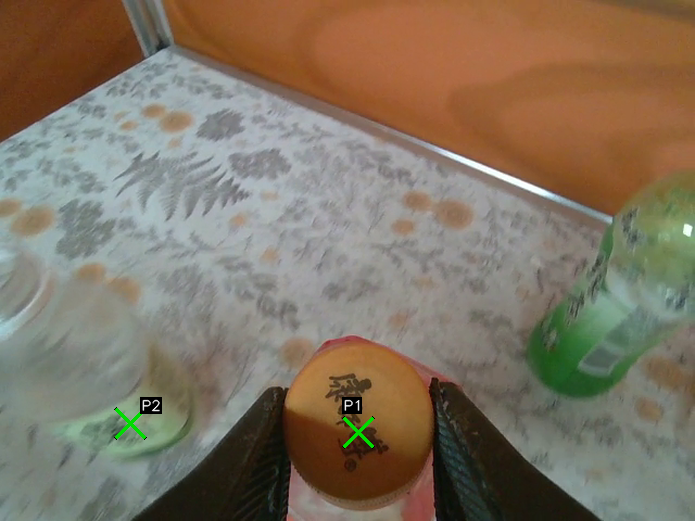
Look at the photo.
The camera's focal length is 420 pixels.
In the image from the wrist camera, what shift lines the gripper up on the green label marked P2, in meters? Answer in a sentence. The alignment correction needed for the green label marked P2 in the end effector's frame is 0.120 m to the left and 0.106 m down.
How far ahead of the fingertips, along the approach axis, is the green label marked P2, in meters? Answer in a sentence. Looking down the gripper's axis, the fingertips are behind the green label marked P2 by 0.091 m.
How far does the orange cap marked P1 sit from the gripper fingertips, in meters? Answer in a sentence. The distance from the fingertips to the orange cap marked P1 is 0.016 m.
